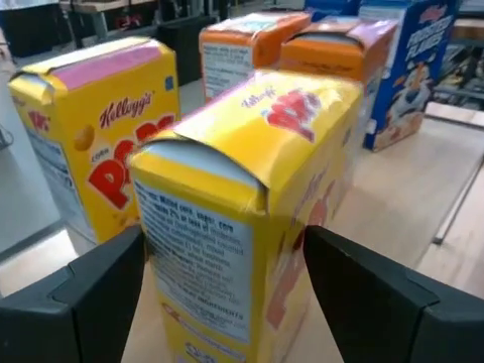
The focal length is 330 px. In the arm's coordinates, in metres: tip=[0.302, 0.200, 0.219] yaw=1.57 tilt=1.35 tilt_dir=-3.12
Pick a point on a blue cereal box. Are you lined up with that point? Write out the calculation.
Blue cereal box: pixel (425, 16)
Where the gripper would land if lowered straight down: (229, 241)
Error right in the image ≈ 0.161 m
Error up in the image ≈ 0.187 m
Image right, in the arm's axes = (cos(yaw), sin(yaw)) = (cos(1.57), sin(1.57)) = (0.001, 1.000)
Image up, in the arm's axes = (-sin(yaw), cos(yaw)) = (-1.000, 0.001)
Move = error right × image right + error up × image up = 0.161 × (0.001, 1.000) + 0.187 × (-1.000, 0.001) = (-0.187, 0.161) m
New position = tip + move = (0.302, 0.200) + (-0.187, 0.161) = (0.115, 0.361) m
Distance to move = √((-0.187)² + 0.161²) = 0.247 m
Lined up (within 0.02 m)? 0.247 ≥ 0.02, so no
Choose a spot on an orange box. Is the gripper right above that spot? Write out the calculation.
Orange box: pixel (241, 41)
Where the gripper would land if lowered straight down: (229, 241)
Error right in the image ≈ 0.017 m
Error up in the image ≈ 0.116 m
Image right, in the arm's axes = (cos(yaw), sin(yaw)) = (cos(1.57), sin(1.57)) = (0.001, 1.000)
Image up, in the arm's axes = (-sin(yaw), cos(yaw)) = (-1.000, 0.001)
Move = error right × image right + error up × image up = 0.017 × (0.001, 1.000) + 0.116 × (-1.000, 0.001) = (-0.116, 0.017) m
New position = tip + move = (0.302, 0.200) + (-0.116, 0.017) = (0.186, 0.217) m
Distance to move = √((-0.116)² + 0.017²) = 0.117 m
Lined up (within 0.02 m)? 0.117 ≥ 0.02, so no
